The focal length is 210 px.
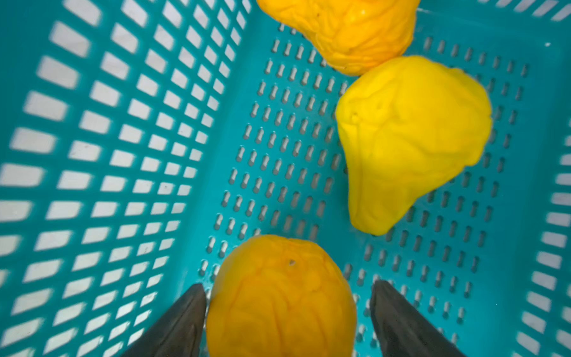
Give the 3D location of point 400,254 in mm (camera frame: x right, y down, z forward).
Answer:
(75, 46, 139)

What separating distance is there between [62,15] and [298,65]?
0.118 m

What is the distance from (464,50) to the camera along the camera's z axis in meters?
0.141

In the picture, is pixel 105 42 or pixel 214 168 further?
pixel 214 168

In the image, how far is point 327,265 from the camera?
0.094m

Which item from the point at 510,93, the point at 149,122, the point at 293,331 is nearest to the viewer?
the point at 293,331

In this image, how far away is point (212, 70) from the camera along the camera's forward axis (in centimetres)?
13.7

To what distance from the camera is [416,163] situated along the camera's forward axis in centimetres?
9.1

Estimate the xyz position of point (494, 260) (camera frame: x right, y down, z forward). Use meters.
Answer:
(0.131, 0.048, 0.133)

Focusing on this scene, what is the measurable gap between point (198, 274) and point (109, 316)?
49 mm

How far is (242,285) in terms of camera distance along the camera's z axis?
8.4cm

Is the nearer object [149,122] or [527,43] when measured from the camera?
[149,122]

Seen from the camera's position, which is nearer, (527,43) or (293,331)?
(293,331)

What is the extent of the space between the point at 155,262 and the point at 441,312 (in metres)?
0.186

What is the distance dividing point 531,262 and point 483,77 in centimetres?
11.0

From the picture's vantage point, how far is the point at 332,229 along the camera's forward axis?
14.3 cm

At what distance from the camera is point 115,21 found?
0.084m

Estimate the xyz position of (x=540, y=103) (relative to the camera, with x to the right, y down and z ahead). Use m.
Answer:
(0.162, -0.045, 0.133)

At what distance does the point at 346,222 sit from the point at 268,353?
0.087 metres

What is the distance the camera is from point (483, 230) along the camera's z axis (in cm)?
13.5

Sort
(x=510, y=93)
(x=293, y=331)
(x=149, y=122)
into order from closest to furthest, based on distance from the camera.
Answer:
(x=293, y=331)
(x=149, y=122)
(x=510, y=93)

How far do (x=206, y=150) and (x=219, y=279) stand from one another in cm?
8.5

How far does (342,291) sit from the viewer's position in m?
0.089
